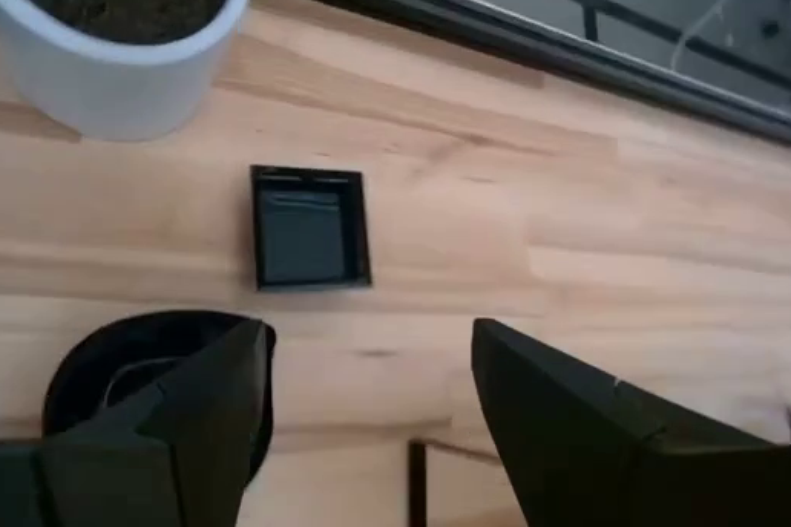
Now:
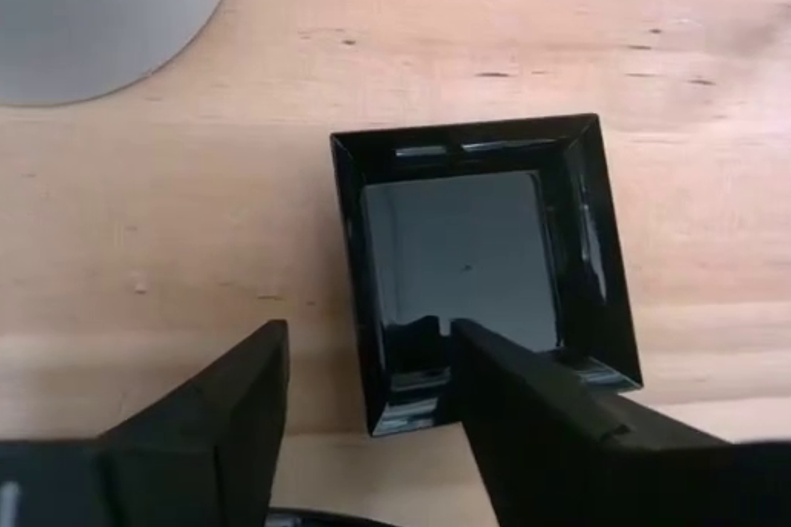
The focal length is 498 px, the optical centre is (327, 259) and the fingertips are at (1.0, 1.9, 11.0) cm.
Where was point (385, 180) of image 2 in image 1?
[273, 189]
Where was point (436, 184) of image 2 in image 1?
[293, 196]
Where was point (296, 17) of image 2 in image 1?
[235, 116]
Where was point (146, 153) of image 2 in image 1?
[163, 168]
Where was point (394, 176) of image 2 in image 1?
[277, 188]
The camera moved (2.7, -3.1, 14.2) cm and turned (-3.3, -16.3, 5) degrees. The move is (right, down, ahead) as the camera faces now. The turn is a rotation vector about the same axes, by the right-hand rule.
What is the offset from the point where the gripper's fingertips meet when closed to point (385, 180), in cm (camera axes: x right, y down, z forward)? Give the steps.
Match in image 1: (273, 189)
Lens distortion: small, but there's too little parallax to triangulate reliably
Depth by eye ≈ 11.1 cm
Right of the camera = (x - centre x) × depth / focal length = (385 - 327) × 11.1 / 498 = 1.3 cm
Down from the camera = (y - centre y) × depth / focal length = (180 - 259) × 11.1 / 498 = -1.8 cm
Offset = (right, down, depth) - fingertips = (1.3, -1.8, 11.1) - (1.0, 1.9, 11.0) = (0.3, -3.7, 0.1) cm
Is that point where the fingertips would close? no
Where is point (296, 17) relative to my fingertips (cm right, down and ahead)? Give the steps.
Match in image 1: (235, 116)
Lens distortion: small
Corrected for the turn = (235, 116) rotated by (3.3, 16.3, -5) degrees = (364, 89)
Parallax in y = 89 - 17 = 72 px
Pixels from centre = 89 - 259 = -170 px
Depth = (focal length × move down - pixels from centre × move ahead) / parallax = (498 × (-3.1) - (-170) × 14.2) / 72 = (-1543.8 - (-2414)) / 72 = 870.2 / 72 = 12.1 cm
Right of the camera = (x - centre x) × depth / focal length = (296 - 327) × 12.1 / 498 = -0.8 cm
Down from the camera = (y - centre y) × depth / focal length = (17 - 259) × 12.1 / 498 = -5.9 cm
Offset = (right, down, depth) - fingertips = (-0.8, -5.9, 12.1) - (1.0, 1.9, 11.0) = (-1.8, -7.8, 1.1) cm
Is that point where the fingertips would close? no
